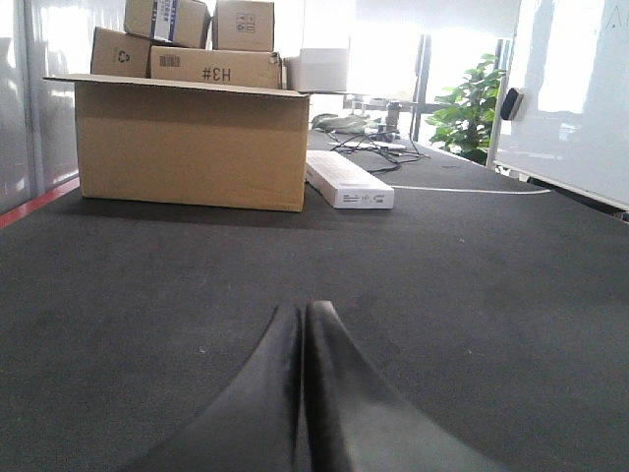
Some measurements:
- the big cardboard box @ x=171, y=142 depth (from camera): 95 centimetres
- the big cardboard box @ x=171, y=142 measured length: 44 centimetres
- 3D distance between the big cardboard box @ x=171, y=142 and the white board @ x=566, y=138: 113 centimetres
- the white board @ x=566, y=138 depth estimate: 142 centimetres
